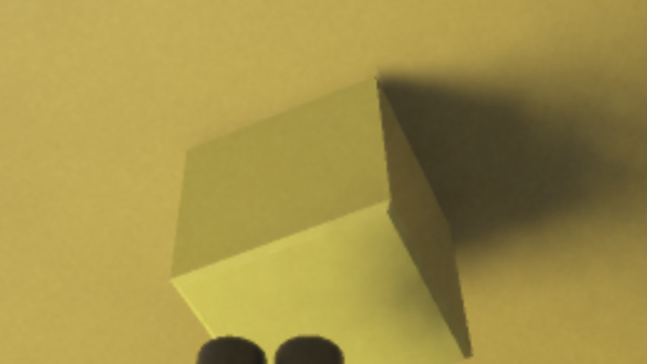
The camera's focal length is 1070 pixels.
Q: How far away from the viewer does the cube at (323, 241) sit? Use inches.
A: Roughly 4.9 in.
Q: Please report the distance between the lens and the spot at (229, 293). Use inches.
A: It's 5.0 in away.
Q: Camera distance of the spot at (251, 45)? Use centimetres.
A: The depth is 14.0 cm.
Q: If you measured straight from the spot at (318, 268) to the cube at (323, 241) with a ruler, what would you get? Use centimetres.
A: approx 0.4 cm
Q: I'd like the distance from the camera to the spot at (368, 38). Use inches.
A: 5.5 in, roughly.
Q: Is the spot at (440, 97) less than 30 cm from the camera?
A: yes
